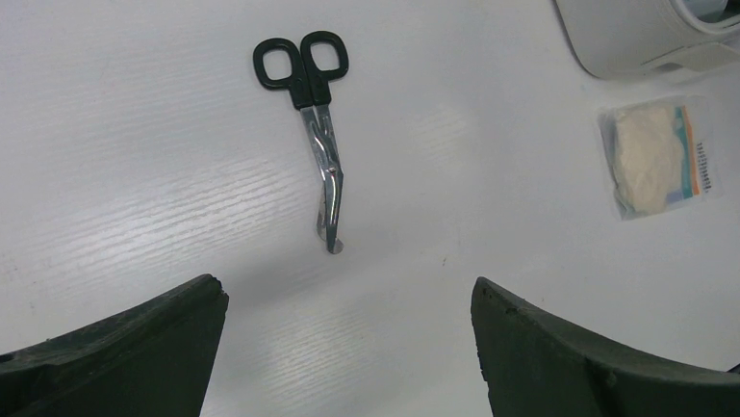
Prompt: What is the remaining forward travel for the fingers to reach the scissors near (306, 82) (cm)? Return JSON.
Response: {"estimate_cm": 17}

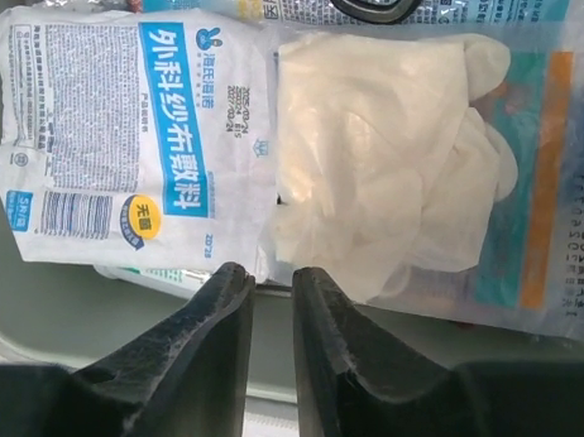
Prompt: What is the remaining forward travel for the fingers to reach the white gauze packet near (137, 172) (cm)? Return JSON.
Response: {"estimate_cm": 6}

